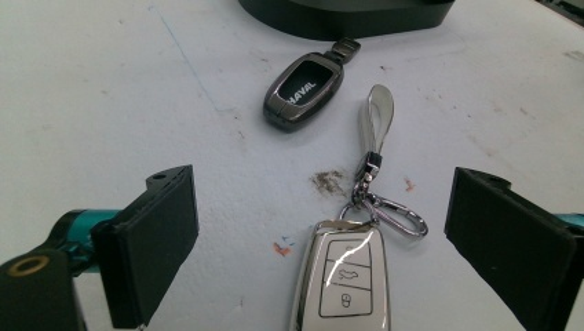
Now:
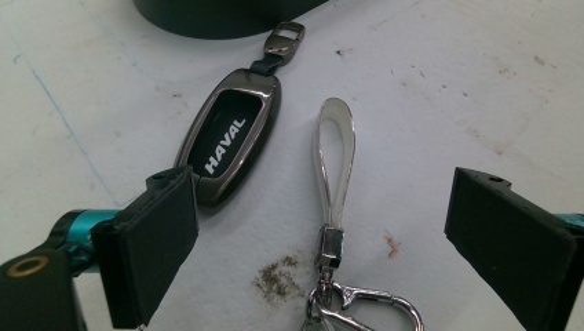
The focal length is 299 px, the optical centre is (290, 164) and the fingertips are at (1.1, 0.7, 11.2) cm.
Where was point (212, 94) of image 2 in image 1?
[296, 61]
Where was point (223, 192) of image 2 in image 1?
[298, 117]
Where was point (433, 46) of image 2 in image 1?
[449, 82]
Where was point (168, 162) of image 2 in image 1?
[256, 96]
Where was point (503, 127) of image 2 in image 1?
[493, 141]
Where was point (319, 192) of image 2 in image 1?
[361, 141]
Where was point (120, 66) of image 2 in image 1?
[224, 32]
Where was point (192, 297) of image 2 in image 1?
[266, 175]
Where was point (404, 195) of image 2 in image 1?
[420, 159]
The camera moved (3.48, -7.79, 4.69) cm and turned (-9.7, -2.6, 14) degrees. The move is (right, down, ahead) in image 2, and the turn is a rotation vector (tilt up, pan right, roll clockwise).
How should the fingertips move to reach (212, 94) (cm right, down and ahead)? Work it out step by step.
Same point in image 1: (296, 61)
Lens distortion: small
With the camera's turn undone = (296, 61) rotated by (9.7, 2.6, -14) degrees = (277, 1)
Parallax in y = 1 − 94 = -93 px
Pixels from centre = 1 − 164 = -163 px
Depth = (focal length × move down − pixels from centre × move ahead) ÷ parallax = (299 × (-7.79) − (-163) × 4.69) ÷ (-93) = (-2329.21 − (-764.47)) ÷ (-93) = -1564.74 ÷ (-93) = 16.8 cm
Right of the camera = (x − centre x) × depth ÷ focal length = (212 − 290) × 16.8 ÷ 299 = -4.4 cm
Down from the camera = (y − centre y) × depth ÷ focal length = (94 − 164) × 16.8 ÷ 299 = -3.9 cm
From the fingertips = (right, down, depth) − fingertips = (-4.4, -3.9, 16.8) − (1.1, 0.7, 11.2) = (-5.5, -4.6, 5.6) cm
Between the fingers? no
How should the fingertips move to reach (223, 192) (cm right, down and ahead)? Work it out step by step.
Same point in image 1: (298, 117)
Lens distortion: small
With the camera's turn undone = (298, 117) rotated by (9.7, 2.6, -14) degrees = (294, 61)
Parallax in y = 61 − 192 = -131 px
Pixels from centre = 61 − 164 = -103 px
Depth = (focal length × move down − pixels from centre × move ahead) ÷ parallax = (299 × (-7.79) − (-103) × 4.69) ÷ (-131) = (-2329.21 − (-483.07)) ÷ (-131) = -1846.14 ÷ (-131) = 14.1 cm
Right of the camera = (x − centre x) × depth ÷ focal length = (223 − 290) × 14.1 ÷ 299 = -3.2 cm
Down from the camera = (y − centre y) × depth ÷ focal length = (192 − 164) × 14.1 ÷ 299 = 1.3 cm
From the fingertips = (right, down, depth) − fingertips = (-3.2, 1.3, 14.1) − (1.1, 0.7, 11.2) = (-4.3, 0.6, 2.9) cm
Between the fingers? no
